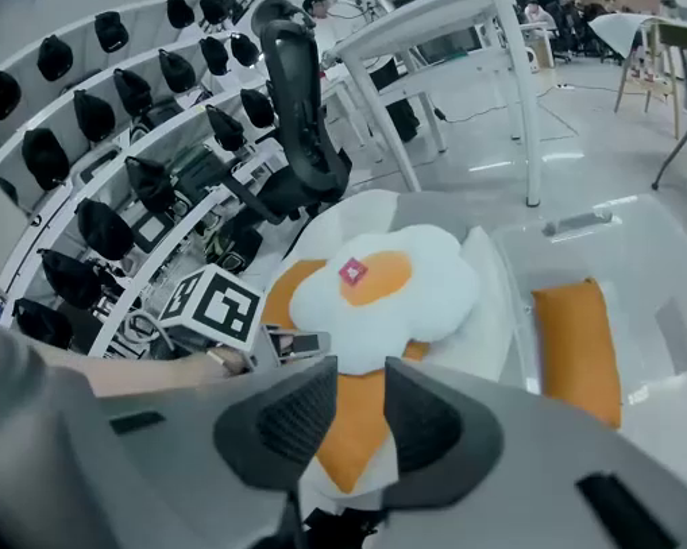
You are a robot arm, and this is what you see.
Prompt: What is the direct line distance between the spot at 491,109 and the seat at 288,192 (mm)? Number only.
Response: 1975

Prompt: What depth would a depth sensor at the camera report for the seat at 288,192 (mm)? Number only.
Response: 805

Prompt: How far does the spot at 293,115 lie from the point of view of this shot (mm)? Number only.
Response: 579

